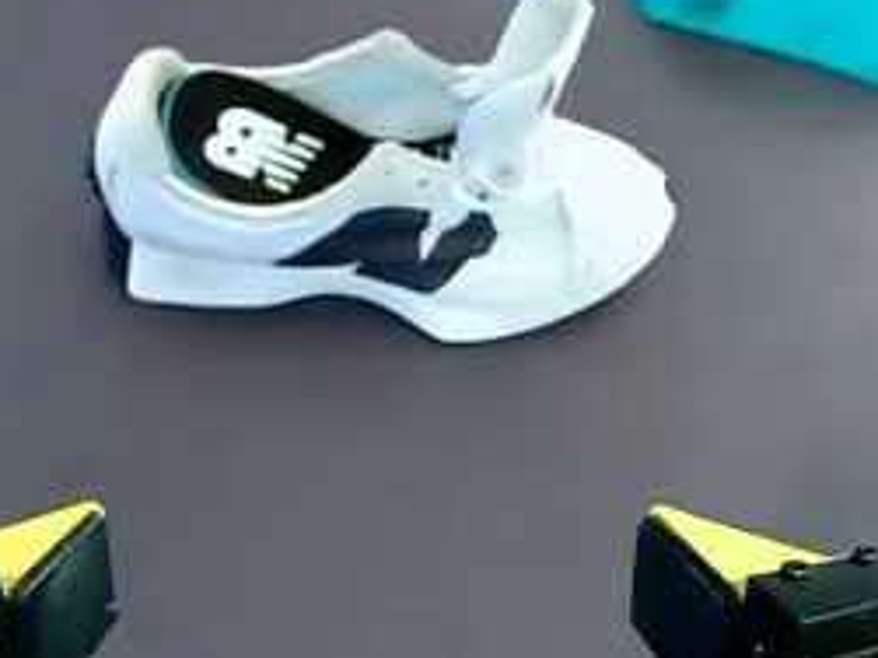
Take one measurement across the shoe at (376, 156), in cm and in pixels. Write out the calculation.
Real span: about 13.7 cm
Endpoints: (354, 44), (410, 326)
Apparent span = sqrt((410 - 354)^2 + (326 - 44)^2) = 288 px
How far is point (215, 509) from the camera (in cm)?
31.4
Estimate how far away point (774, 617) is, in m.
0.070
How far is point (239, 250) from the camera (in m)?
0.305
